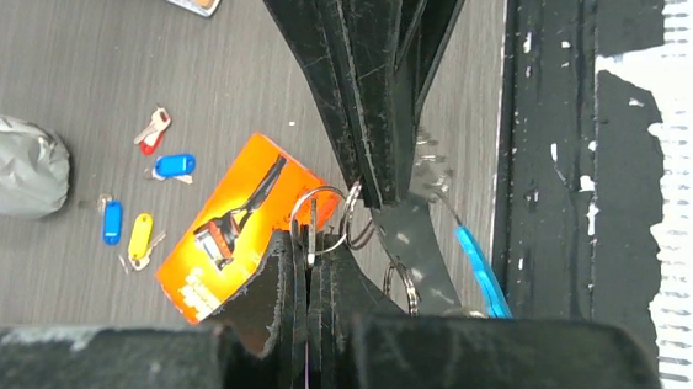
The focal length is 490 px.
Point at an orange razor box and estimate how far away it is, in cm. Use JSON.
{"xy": [218, 254], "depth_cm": 45.0}
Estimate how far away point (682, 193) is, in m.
0.341
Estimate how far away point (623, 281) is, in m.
0.346
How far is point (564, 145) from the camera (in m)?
0.376
